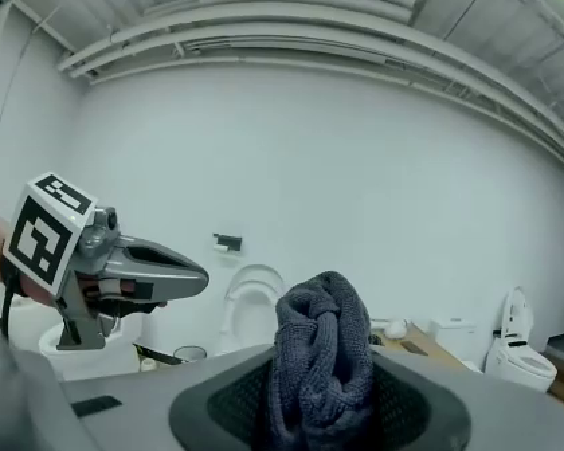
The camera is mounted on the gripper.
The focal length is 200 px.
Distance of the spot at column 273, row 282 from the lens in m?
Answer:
1.053 metres
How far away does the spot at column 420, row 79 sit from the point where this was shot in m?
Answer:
1.181 metres
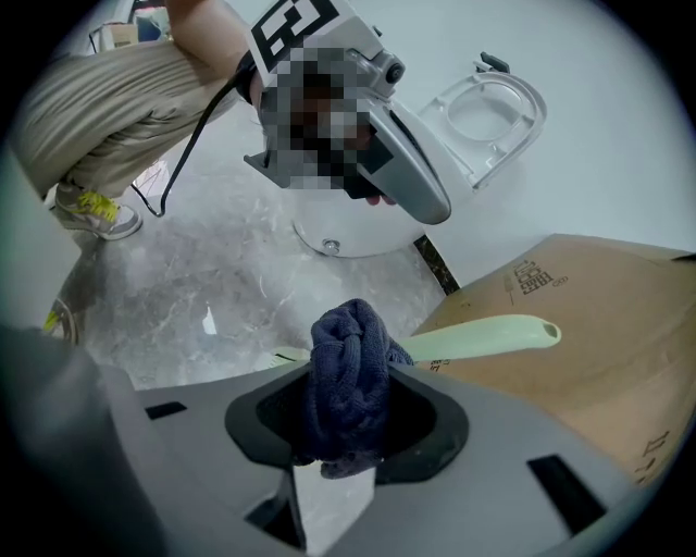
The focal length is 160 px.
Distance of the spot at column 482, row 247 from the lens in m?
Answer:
0.685 metres
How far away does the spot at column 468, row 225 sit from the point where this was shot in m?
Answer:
0.706 metres
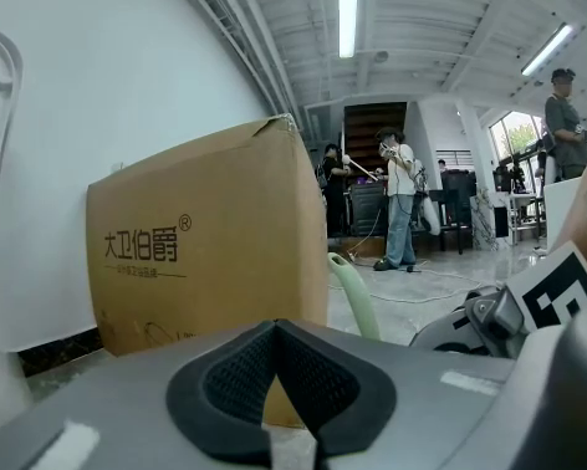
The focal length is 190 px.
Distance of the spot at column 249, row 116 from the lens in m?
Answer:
1.963 metres
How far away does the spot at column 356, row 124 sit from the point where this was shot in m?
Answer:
3.396 metres
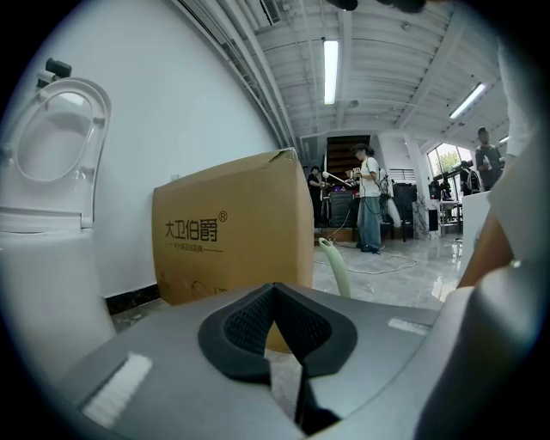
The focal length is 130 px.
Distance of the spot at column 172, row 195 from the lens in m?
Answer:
0.483 metres
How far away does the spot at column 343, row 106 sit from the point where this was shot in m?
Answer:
1.911 metres
